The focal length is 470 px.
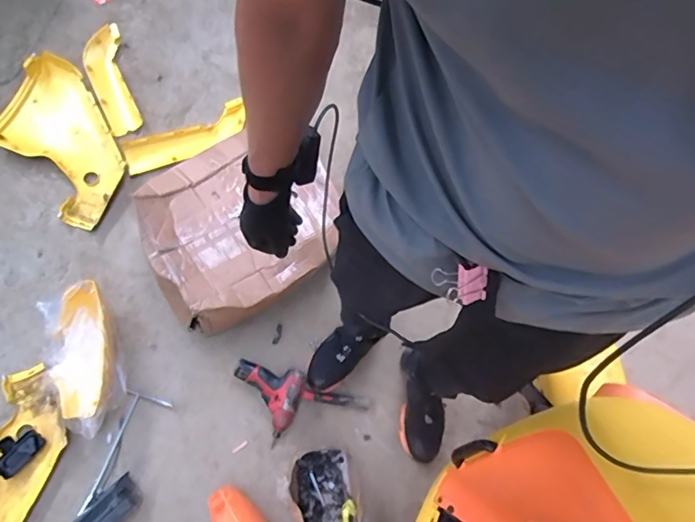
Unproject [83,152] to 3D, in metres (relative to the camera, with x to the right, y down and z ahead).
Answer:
(-0.791, -0.325, 1.349)

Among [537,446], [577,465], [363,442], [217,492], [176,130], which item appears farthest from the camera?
[176,130]

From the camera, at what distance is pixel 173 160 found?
1.40m

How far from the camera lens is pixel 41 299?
1186 mm

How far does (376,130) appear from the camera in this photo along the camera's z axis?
365 mm

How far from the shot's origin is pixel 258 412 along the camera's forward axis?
115.1 centimetres

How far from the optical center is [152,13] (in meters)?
1.57

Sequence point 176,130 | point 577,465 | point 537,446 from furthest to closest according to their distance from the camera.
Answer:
point 176,130 > point 537,446 > point 577,465

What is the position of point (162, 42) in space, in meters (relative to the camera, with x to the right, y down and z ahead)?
(-0.623, -0.733, 1.539)

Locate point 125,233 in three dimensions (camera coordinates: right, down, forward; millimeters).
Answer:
(-643, -80, 1317)

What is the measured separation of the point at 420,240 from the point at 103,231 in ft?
3.77

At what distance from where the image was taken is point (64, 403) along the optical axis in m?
1.01

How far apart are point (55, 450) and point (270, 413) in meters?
0.51

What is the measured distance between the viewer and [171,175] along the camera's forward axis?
3.742 ft

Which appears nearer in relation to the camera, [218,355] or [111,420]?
[111,420]

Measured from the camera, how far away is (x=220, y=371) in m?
1.18

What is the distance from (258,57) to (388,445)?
1.02m

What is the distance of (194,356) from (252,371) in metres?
0.17

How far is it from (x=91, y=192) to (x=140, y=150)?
18.7 cm

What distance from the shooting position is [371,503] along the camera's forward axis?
3.700ft

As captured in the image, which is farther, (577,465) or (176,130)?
(176,130)

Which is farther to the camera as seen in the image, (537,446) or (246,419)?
(246,419)

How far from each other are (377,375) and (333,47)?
0.94m
